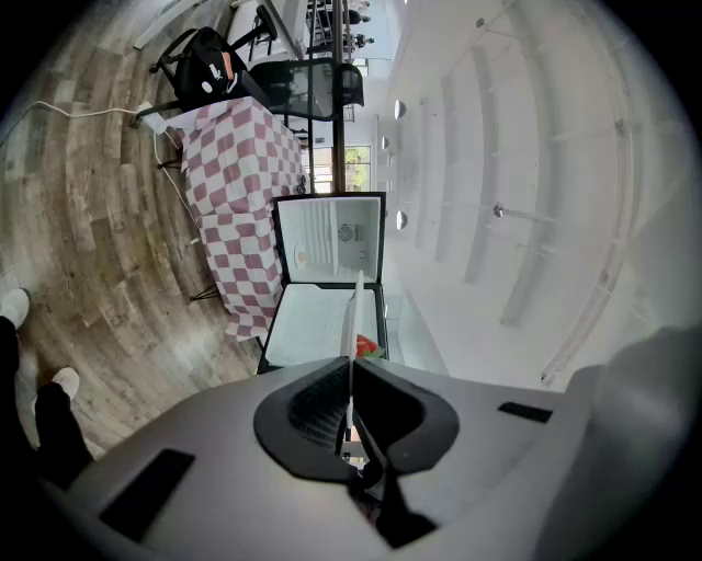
Which sits closer to the camera, the surface at (x=213, y=366) or the surface at (x=208, y=221), in this frame? Use a full sentence.
In this photo, of the surface at (x=213, y=366) and the surface at (x=208, y=221), the one closer to the camera is the surface at (x=208, y=221).
Which sits closer to the camera, the surface at (x=218, y=162) or the surface at (x=197, y=305), in this frame? Use a full sentence.
In this photo, of the surface at (x=218, y=162) and the surface at (x=197, y=305), the one closer to the camera is the surface at (x=218, y=162).
Which sits closer to the camera, the surface at (x=270, y=300) or the surface at (x=200, y=267), in this frame? Use a full sentence.
In this photo, of the surface at (x=270, y=300) and the surface at (x=200, y=267), the one closer to the camera is the surface at (x=270, y=300).
What's the depth to the surface at (x=368, y=317) (m)? Use a full sentence.
The estimated depth of the surface at (x=368, y=317) from the camera is 0.624 m.
Calculate the distance from the surface at (x=208, y=221) to the surface at (x=213, y=366). Give it in m. Use a full sentence.
The distance separating the surface at (x=208, y=221) and the surface at (x=213, y=366) is roughly 1.184 m.
Straight-line distance, the surface at (x=218, y=162) to the surface at (x=197, y=305) (m)? Use a full sentence.
From the surface at (x=218, y=162) to the surface at (x=197, y=305) it is 0.980 m.
